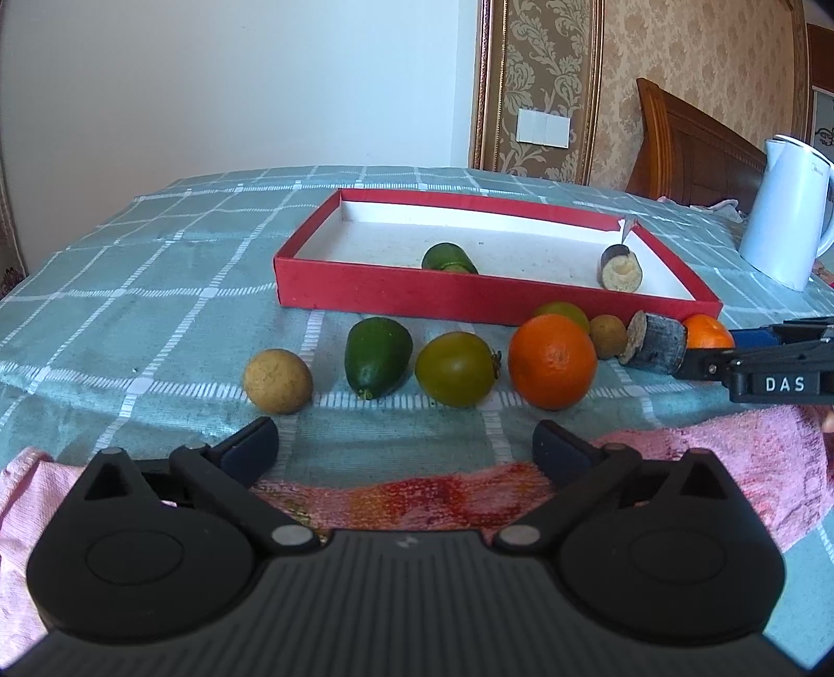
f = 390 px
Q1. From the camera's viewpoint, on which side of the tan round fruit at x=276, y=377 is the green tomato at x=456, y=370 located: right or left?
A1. right

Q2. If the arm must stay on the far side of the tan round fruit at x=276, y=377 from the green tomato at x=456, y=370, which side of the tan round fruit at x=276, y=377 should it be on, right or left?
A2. left

